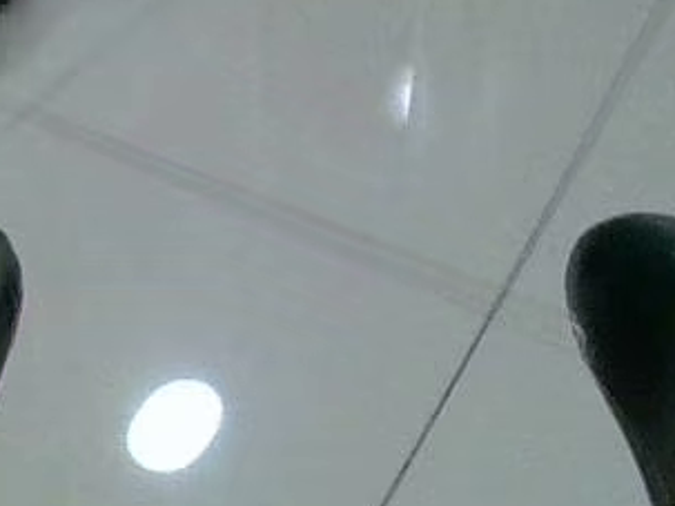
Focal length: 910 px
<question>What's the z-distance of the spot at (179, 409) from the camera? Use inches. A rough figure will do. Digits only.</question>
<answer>29</answer>
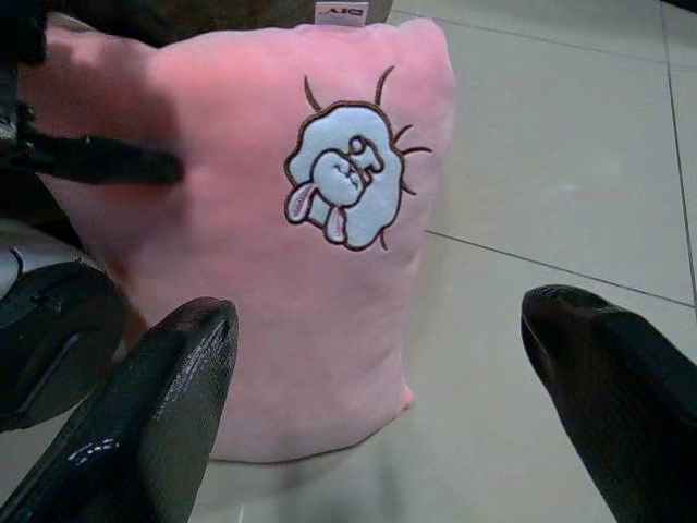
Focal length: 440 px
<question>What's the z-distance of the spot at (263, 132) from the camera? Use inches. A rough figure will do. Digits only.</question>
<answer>9</answer>
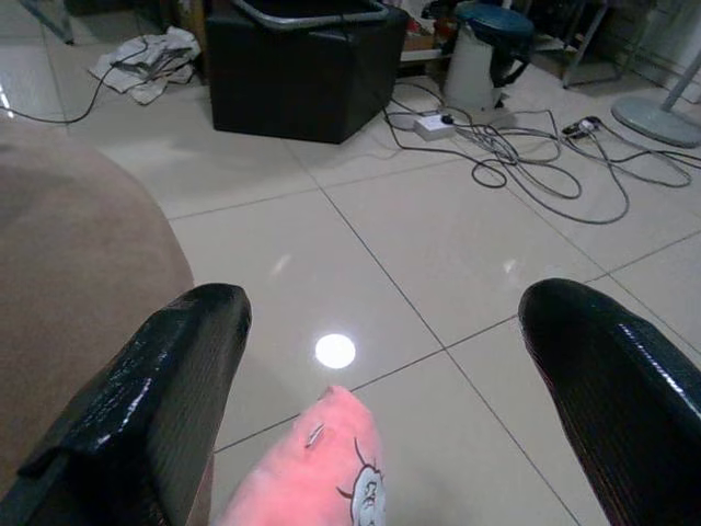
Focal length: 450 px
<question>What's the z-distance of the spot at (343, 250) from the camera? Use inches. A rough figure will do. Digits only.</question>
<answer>42</answer>
